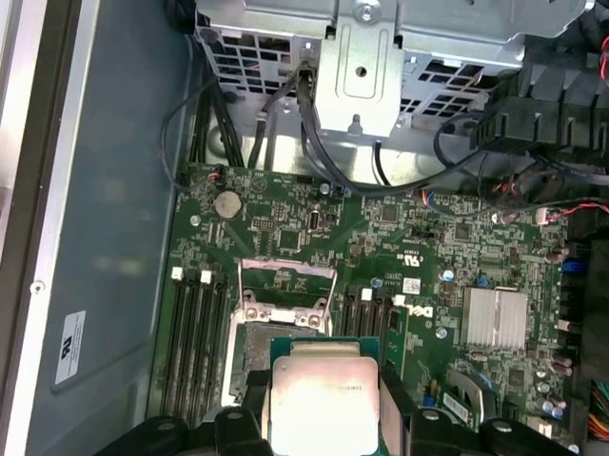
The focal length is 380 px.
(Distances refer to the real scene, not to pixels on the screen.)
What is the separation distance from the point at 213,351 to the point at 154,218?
10.5 cm

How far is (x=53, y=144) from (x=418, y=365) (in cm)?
26.5

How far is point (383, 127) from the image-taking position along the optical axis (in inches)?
8.32

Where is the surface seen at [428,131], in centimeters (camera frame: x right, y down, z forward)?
(10.4, -8.3, 31.1)

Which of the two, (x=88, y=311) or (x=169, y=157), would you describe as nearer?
(x=88, y=311)

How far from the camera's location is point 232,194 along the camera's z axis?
28.2cm

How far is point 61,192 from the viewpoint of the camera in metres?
0.14

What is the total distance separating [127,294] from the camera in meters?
0.22

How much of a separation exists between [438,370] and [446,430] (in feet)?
0.66

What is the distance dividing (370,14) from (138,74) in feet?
0.44

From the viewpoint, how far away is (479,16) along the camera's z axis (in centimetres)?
21.7

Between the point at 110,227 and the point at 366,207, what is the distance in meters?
0.18

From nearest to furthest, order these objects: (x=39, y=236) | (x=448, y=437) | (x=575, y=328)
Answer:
(x=448, y=437)
(x=39, y=236)
(x=575, y=328)

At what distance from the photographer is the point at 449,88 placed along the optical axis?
256 millimetres

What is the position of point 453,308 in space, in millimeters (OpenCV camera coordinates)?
(115, 58, 287)

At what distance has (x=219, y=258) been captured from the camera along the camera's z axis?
0.28 m

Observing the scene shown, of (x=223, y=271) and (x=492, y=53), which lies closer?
(x=492, y=53)

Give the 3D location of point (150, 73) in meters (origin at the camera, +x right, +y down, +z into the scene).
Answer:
(-0.088, -0.092, 0.216)

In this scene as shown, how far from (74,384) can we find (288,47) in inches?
8.49

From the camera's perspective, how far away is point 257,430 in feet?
0.32

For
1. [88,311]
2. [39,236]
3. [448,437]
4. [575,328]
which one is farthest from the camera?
[575,328]

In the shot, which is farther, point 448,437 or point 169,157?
point 169,157

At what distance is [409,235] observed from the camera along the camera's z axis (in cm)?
29.0
